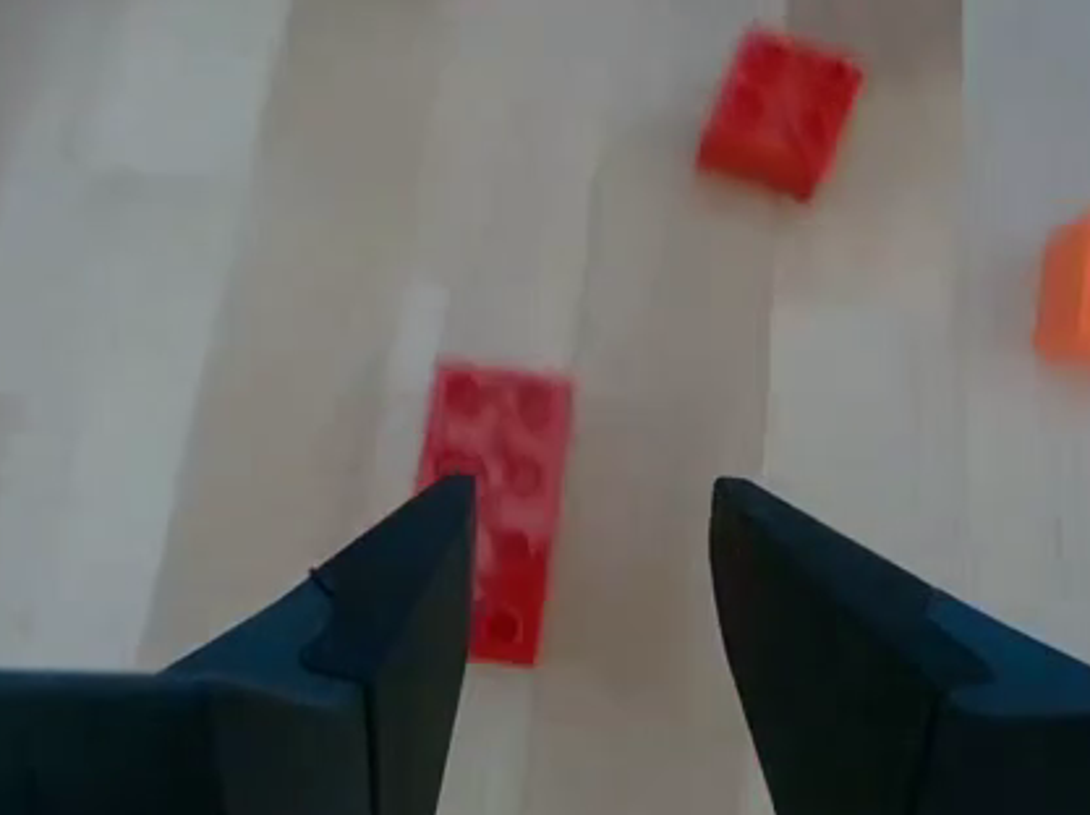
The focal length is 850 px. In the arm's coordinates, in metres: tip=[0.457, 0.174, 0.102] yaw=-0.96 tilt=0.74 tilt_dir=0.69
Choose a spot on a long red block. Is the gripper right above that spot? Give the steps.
Long red block: pixel (500, 497)
Spot straight below the gripper: (587, 604)
Error right in the picture ≈ -0.019 m
Error up in the picture ≈ 0.020 m
Picture right, in the arm's axes = (cos(yaw), sin(yaw)) = (cos(-0.96), sin(-0.96)) = (0.574, -0.819)
Picture up, in the arm's axes = (-sin(yaw), cos(yaw)) = (0.819, 0.574)
Move = error right * picture right + error up * picture up = -0.019 * (0.574, -0.819) + 0.020 * (0.819, 0.574) = (0.005, 0.027) m
New position = tip + move = (0.457, 0.174) + (0.005, 0.027) = (0.462, 0.201) m
Length of the move = sqrt(0.005^2 + 0.027^2) = 0.027 m
Lined up (within 0.02 m)? 0.027 >= 0.02, so no
